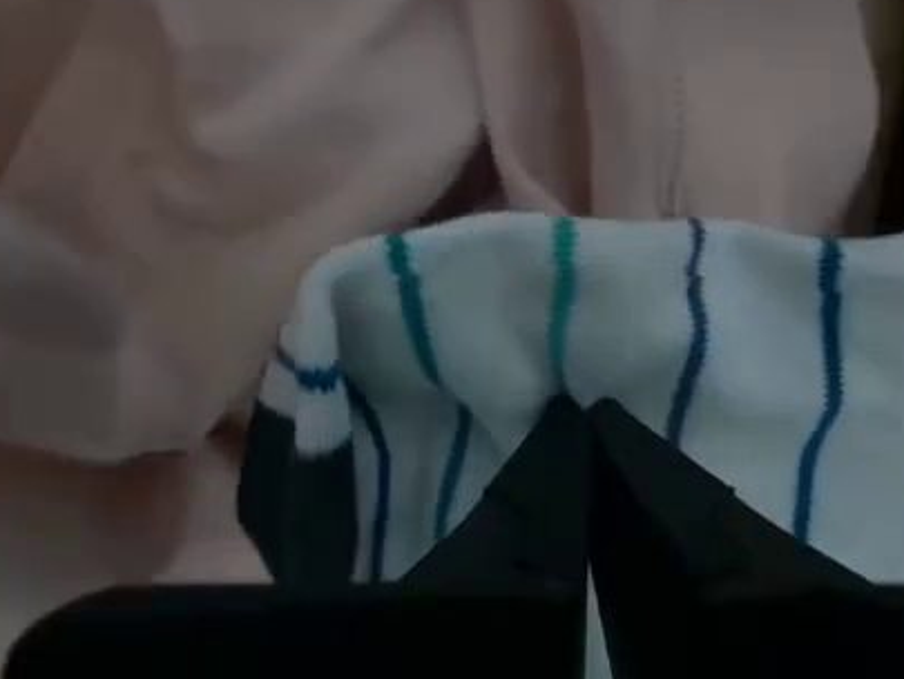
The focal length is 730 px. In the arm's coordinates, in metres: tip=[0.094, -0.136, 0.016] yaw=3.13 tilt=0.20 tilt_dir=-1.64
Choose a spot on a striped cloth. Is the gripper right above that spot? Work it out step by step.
Striped cloth: pixel (565, 354)
Where the gripper would land: (579, 408)
Offset right in the picture ≈ -0.003 m
Offset up in the picture ≈ 0.011 m
Picture right, in the arm's axes = (cos(yaw), sin(yaw)) = (cos(3.13), sin(3.13)) = (-1.000, 0.012)
Picture up, in the arm's axes = (-sin(yaw), cos(yaw)) = (-0.012, -1.000)
Move = offset right · picture right + offset up · picture up = -0.003 · (-1.000, 0.012) + 0.011 · (-0.012, -1.000) = (0.003, -0.011) m
Target = tip + move = (0.094, -0.136) + (0.003, -0.011) = (0.097, -0.147) m
Length of the move = √(0.003² + (-0.011)²) = 0.011 m
Lined up (within 0.02 m)? 0.011 < 0.02, so yes
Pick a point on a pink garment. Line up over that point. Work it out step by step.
Pink garment: pixel (242, 186)
Where the gripper would land: (579, 408)
Offset right in the picture ≈ -0.053 m
Offset up in the picture ≈ 0.034 m
Picture right, in the arm's axes = (cos(yaw), sin(yaw)) = (cos(3.13), sin(3.13)) = (-1.000, 0.012)
Picture up, in the arm's axes = (-sin(yaw), cos(yaw)) = (-0.012, -1.000)
Move = offset right · picture right + offset up · picture up = -0.053 · (-1.000, 0.012) + 0.034 · (-0.012, -1.000) = (0.053, -0.035) m
Target = tip + move = (0.094, -0.136) + (0.053, -0.035) = (0.147, -0.171) m
Length of the move = √(0.053² + (-0.035)²) = 0.064 m
Lined up before moving (within 0.02 m)? 0.064 ≥ 0.02, so no
